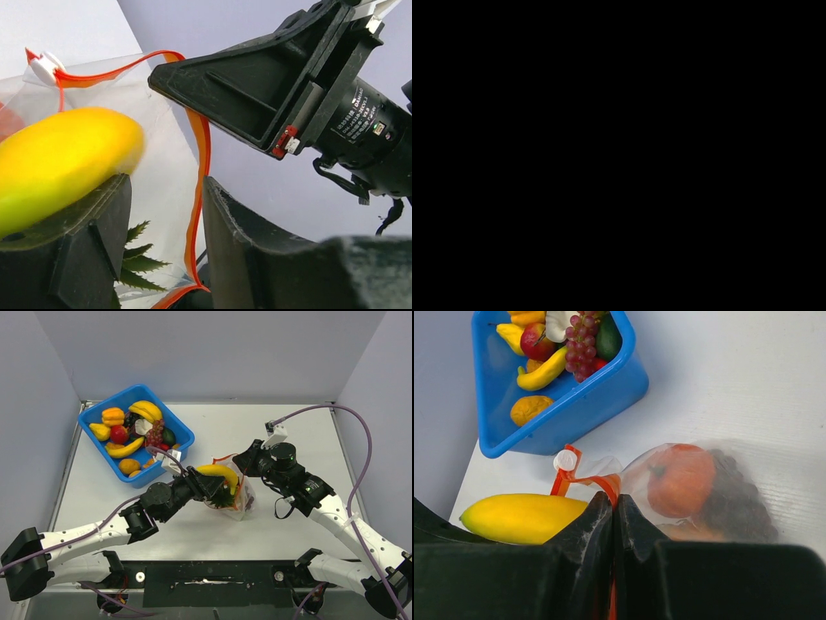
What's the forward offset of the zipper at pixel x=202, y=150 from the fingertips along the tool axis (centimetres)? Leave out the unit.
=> 5.0
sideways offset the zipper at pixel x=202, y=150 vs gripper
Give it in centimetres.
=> 2.4 to the right
